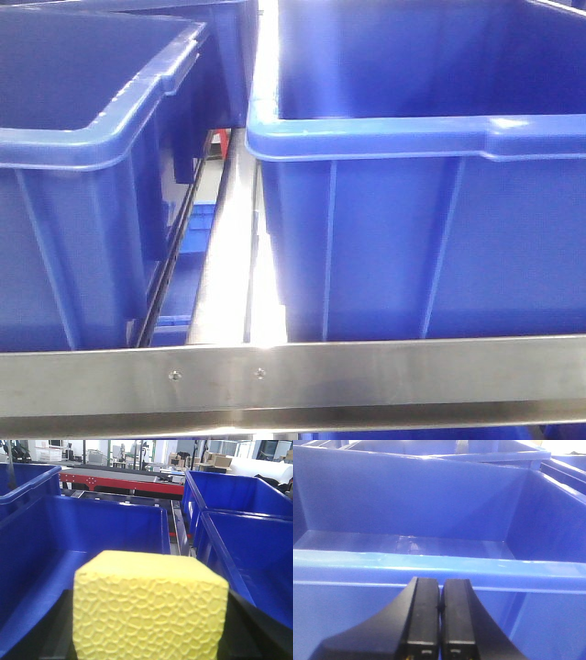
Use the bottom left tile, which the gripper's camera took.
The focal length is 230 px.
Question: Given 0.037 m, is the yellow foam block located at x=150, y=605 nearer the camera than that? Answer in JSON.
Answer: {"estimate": false}

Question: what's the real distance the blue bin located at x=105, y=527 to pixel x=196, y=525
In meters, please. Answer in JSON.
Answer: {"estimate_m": 0.281}

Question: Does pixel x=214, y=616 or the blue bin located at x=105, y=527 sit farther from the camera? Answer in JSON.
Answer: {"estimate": "blue bin located at x=105, y=527"}

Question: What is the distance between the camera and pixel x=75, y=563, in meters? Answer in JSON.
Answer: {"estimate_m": 0.659}

